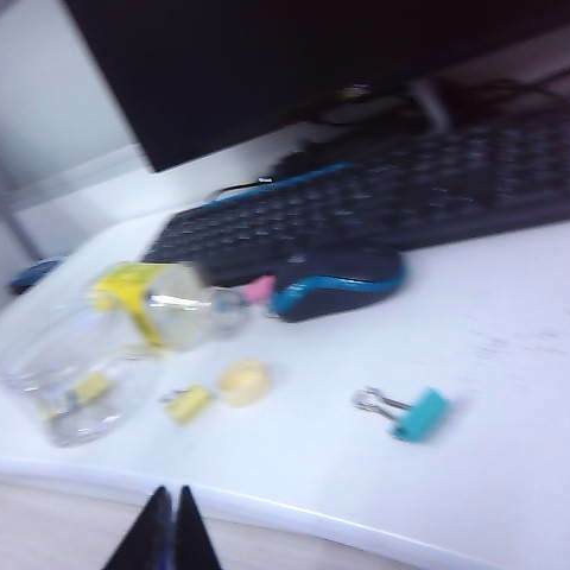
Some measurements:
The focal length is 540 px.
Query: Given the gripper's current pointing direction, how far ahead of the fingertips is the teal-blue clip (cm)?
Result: 11.6
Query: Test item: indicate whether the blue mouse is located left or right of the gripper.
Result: right
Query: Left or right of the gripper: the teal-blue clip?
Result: right
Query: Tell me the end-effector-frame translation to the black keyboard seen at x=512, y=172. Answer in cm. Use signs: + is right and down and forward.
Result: 19.5, 4.6, 29.3
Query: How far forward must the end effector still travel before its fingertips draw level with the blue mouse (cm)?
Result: 24.0
